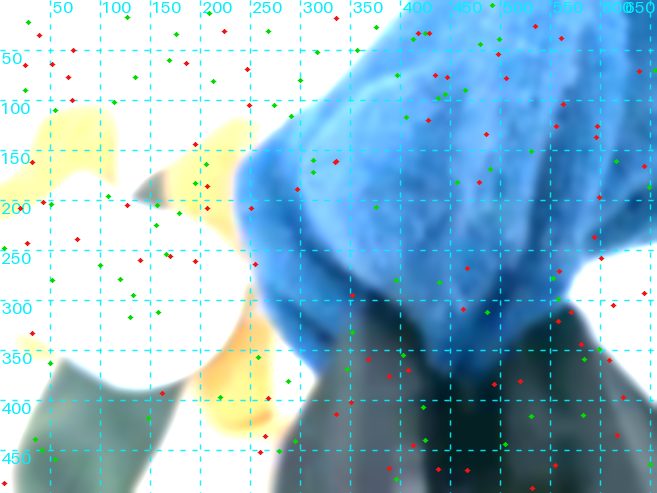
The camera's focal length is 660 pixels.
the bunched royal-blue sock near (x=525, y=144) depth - 63 millimetres
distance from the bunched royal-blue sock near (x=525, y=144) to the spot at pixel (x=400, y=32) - 31 millimetres
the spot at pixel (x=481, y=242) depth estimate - 64 millimetres
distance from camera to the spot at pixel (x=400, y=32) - 86 millimetres
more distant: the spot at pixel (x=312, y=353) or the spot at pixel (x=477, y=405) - The spot at pixel (x=312, y=353)
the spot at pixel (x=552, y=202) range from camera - 65 millimetres
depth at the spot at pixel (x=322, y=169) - 89 millimetres
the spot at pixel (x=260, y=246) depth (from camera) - 106 millimetres
